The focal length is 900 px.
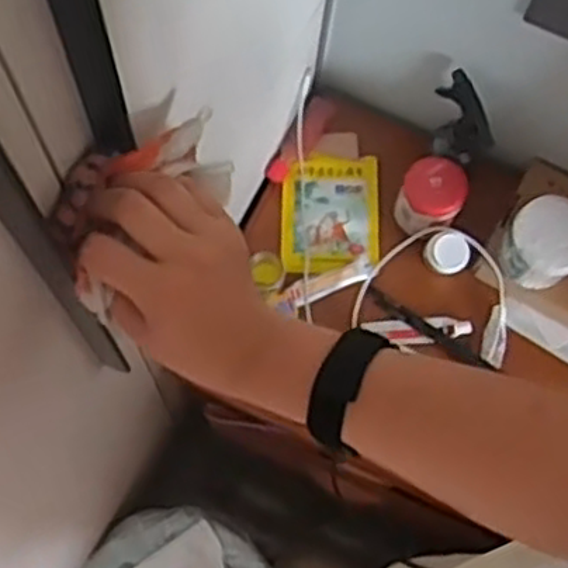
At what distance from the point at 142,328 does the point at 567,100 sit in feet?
1.92

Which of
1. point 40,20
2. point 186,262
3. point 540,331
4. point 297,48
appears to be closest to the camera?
point 40,20

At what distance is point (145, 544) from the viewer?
3.758 feet

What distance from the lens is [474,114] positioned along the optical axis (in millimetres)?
923

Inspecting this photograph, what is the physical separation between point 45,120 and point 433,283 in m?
0.67

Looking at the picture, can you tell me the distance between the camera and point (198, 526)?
45.60 inches

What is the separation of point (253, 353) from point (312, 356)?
0.03m

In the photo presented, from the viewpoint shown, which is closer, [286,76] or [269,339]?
[269,339]

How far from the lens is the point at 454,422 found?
474 mm

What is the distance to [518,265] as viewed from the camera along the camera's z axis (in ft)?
3.12

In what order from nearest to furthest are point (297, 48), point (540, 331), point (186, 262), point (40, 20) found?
point (40, 20) → point (186, 262) → point (297, 48) → point (540, 331)

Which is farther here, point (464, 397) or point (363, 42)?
point (363, 42)

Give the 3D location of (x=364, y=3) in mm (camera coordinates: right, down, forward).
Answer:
(82, -286, 894)

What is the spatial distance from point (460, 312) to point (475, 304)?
20 millimetres

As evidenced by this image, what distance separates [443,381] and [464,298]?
524 mm

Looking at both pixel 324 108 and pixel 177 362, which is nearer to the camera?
pixel 177 362

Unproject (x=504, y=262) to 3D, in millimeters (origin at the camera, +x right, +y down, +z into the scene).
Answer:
(239, -24, 967)

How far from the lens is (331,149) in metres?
1.07

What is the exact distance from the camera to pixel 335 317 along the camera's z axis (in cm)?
100.5

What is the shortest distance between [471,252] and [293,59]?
28.5 cm

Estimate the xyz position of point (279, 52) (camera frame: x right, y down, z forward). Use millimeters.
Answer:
(-5, -230, 880)

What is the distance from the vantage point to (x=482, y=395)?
1.540ft

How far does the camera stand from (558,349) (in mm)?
1012
